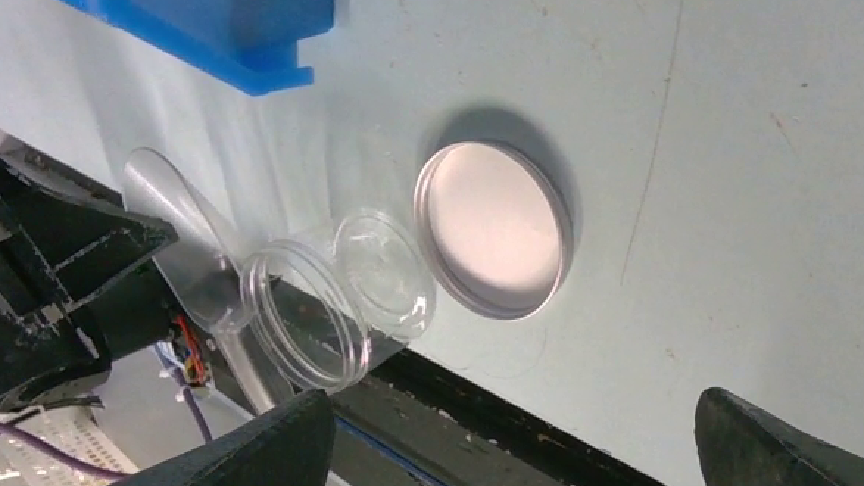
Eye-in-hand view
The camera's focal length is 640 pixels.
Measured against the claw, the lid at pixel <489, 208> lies left.
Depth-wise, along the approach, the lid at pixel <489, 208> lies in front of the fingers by 0.146 m.
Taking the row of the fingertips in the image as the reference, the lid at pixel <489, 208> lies above it.
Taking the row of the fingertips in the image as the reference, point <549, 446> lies below it.
